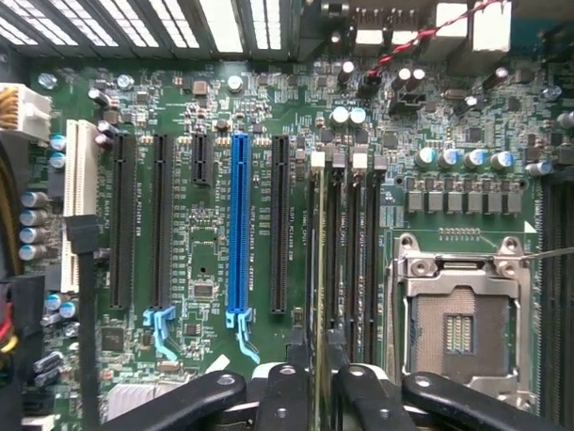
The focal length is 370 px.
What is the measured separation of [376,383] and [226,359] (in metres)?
0.12

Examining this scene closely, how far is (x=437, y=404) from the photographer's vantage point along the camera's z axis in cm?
9.1

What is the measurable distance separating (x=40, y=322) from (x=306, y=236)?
0.14 m

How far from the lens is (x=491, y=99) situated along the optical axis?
199mm

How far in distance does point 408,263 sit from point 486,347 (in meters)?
0.06

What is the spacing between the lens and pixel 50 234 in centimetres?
19.7

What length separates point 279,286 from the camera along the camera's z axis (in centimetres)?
19.2

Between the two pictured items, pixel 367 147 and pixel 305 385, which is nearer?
pixel 305 385

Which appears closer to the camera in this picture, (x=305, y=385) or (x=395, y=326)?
(x=305, y=385)

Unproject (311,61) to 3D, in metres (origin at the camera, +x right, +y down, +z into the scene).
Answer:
(0.013, -0.083, 0.200)

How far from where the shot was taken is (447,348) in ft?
0.63

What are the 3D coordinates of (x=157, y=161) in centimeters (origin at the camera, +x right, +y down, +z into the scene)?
(-6.5, -2.7, 18.7)

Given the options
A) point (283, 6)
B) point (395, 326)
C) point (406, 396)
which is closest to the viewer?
point (406, 396)

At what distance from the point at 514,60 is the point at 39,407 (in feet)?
1.03

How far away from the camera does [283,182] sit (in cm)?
19.1

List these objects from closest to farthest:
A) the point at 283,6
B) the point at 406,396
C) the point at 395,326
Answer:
the point at 406,396
the point at 283,6
the point at 395,326

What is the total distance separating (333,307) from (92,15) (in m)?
0.18

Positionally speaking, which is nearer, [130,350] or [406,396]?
[406,396]

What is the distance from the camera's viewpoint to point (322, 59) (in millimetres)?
200

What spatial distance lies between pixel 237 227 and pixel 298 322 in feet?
0.20

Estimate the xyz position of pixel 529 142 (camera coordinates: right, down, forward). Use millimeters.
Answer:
(131, -39, 198)

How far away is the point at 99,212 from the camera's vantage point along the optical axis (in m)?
0.20

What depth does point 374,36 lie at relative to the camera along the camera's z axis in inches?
7.27
